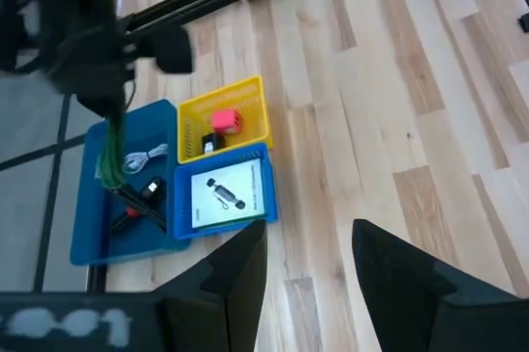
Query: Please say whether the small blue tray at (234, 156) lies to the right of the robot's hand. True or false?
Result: false
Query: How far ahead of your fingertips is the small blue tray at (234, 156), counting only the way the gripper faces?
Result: Approximately 14.1 inches.
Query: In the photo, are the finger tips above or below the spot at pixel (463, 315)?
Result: Above.
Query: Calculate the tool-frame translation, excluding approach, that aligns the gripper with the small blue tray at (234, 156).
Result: 3.3 inches to the left / 2.9 inches down.
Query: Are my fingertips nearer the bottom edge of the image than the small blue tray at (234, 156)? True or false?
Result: True.
